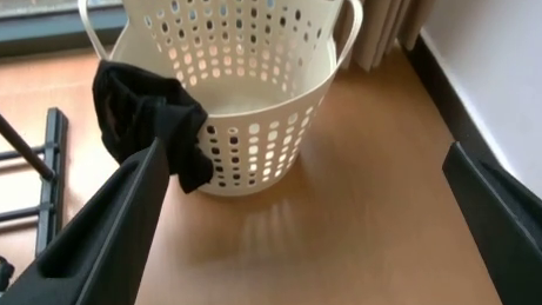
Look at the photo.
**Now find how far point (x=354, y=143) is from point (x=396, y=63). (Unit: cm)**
34.6cm.

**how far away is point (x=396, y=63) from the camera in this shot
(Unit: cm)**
109.8cm.

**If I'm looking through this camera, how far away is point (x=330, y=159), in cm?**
87.6cm.

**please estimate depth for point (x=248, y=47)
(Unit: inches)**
36.5in.

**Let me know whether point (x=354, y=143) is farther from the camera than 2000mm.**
No.

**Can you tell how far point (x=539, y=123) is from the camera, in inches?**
30.4in.

